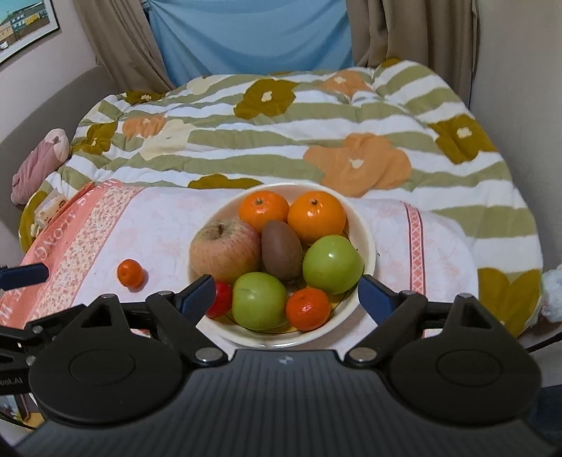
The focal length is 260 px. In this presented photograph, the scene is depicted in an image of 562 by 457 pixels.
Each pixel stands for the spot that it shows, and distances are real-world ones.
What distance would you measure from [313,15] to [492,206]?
4.055 ft

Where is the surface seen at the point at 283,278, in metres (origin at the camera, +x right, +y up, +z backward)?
(-0.002, -0.055, -0.238)

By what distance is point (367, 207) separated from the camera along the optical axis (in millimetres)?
321

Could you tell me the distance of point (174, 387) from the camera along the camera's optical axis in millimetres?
43

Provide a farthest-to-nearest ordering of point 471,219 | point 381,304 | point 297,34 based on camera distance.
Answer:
1. point 297,34
2. point 471,219
3. point 381,304

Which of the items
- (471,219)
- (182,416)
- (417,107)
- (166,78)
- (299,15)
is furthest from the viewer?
(166,78)

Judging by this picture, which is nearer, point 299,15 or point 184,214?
point 184,214

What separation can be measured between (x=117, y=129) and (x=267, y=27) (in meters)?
0.934

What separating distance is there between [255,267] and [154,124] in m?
1.017

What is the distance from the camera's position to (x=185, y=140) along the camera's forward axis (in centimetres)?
84.9

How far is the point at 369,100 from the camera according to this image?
769 mm

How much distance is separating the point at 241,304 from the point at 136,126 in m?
1.114

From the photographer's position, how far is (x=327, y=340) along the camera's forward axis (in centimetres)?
22.6

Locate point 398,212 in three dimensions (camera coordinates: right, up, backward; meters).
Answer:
(0.143, 0.008, -0.309)

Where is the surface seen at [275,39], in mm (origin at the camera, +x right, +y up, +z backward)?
(-52, 975, -1197)

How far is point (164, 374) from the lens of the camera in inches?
1.81

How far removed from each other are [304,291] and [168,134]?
942 mm

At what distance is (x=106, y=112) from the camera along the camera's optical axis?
3.555 feet

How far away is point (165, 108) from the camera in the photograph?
114.5cm

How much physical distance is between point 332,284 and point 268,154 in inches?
21.82

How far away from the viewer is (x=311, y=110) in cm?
76.9

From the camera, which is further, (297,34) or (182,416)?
(297,34)

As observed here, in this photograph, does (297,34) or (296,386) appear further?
(297,34)
